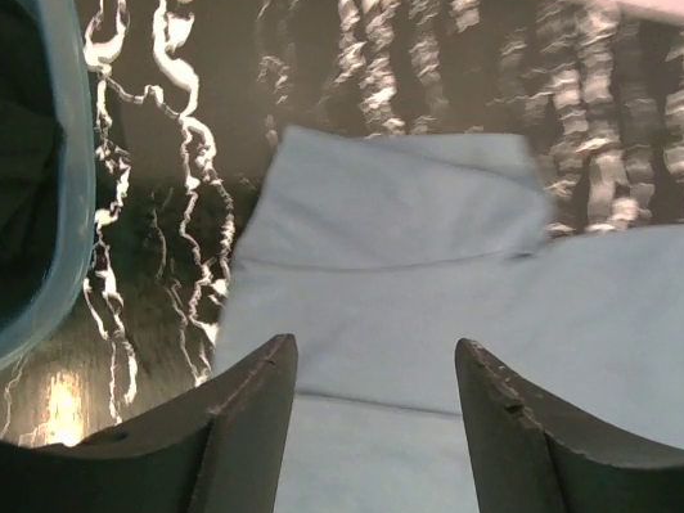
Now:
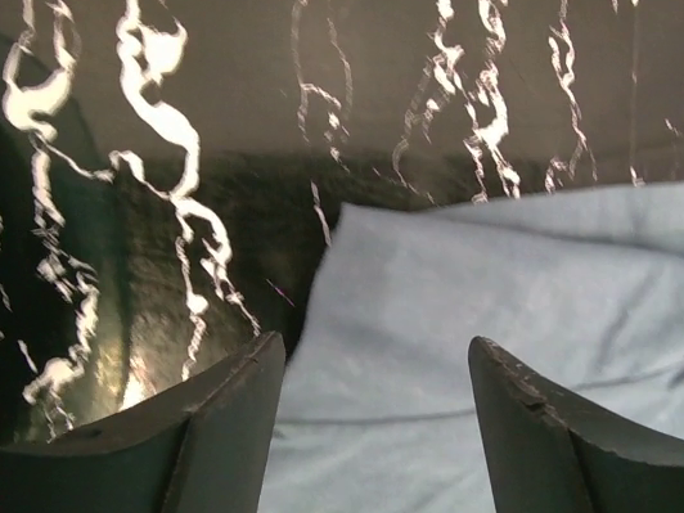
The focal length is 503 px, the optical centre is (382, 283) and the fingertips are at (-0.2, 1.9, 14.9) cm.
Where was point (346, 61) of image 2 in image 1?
[292, 42]
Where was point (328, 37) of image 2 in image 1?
[280, 30]
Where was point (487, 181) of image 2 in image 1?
[381, 125]
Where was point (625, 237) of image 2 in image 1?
[471, 163]
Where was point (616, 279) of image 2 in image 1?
[465, 189]
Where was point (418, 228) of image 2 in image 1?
[337, 147]
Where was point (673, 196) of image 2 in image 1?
[499, 141]
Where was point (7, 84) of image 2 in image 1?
[86, 40]
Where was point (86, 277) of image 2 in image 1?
[125, 159]
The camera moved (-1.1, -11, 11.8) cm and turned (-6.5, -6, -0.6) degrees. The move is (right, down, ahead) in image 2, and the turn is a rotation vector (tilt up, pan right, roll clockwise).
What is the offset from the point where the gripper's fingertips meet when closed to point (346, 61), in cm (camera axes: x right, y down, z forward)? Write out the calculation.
Match in image 1: (292, 42)
Lens distortion: small
Corrected for the turn = (292, 42) rotated by (6.5, 6, 0.6) degrees = (345, -29)
Disparity in y = -29 - 61 = -90 px
Pixels from centre = -29 - 283 = -312 px
Depth = (focal length × move down - pixels from centre × move ahead) / disparity = (503 × (-11) - (-312) × 11.8) / (-90) = (-5533 - (-3681.6)) / (-90) = -1851.4 / (-90) = 20.6 cm
Right of the camera = (x - centre x) × depth / focal length = (346 - 382) × 20.6 / 503 = -1.5 cm
Down from the camera = (y - centre y) × depth / focal length = (61 - 283) × 20.6 / 503 = -9.1 cm
From the fingertips = (right, down, depth) - fingertips = (-1.5, -9.1, 20.6) - (-0.2, 1.9, 14.9) = (-1.3, -11.0, 5.7) cm
Between the fingers? no
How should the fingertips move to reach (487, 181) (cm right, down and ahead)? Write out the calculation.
Match in image 1: (381, 125)
Lens distortion: small
Corrected for the turn = (381, 125) rotated by (6.5, 6, 0.6) degrees = (437, 59)
Disparity in y = 59 - 181 = -122 px
Pixels from centre = 59 - 283 = -224 px
Depth = (focal length × move down - pixels from centre × move ahead) / disparity = (503 × (-11) - (-224) × 11.8) / (-122) = (-5533 - (-2643.2)) / (-122) = -2889.8 / (-122) = 23.7 cm
Right of the camera = (x - centre x) × depth / focal length = (487 - 382) × 23.7 / 503 = 4.9 cm
Down from the camera = (y - centre y) × depth / focal length = (181 - 283) × 23.7 / 503 = -4.8 cm
From the fingertips = (right, down, depth) - fingertips = (4.9, -4.8, 23.7) - (-0.2, 1.9, 14.9) = (5.1, -6.7, 8.8) cm
Between the fingers? no
